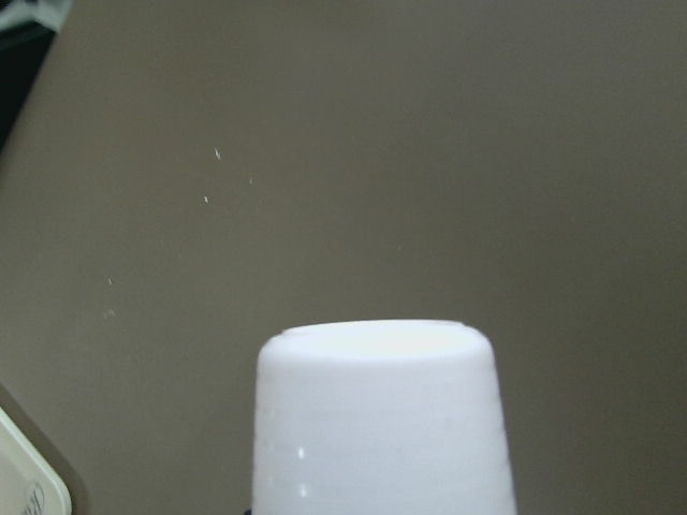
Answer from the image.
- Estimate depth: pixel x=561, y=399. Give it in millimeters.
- Roughly 320 mm.
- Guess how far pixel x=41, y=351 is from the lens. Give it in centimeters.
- Roughly 50.4 cm.
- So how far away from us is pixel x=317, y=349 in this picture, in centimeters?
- Roughly 12.2 cm.
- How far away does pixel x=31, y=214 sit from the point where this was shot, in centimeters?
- Roughly 53.3 cm.
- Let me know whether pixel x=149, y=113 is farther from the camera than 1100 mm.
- No.
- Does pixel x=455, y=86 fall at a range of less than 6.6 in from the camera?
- No.
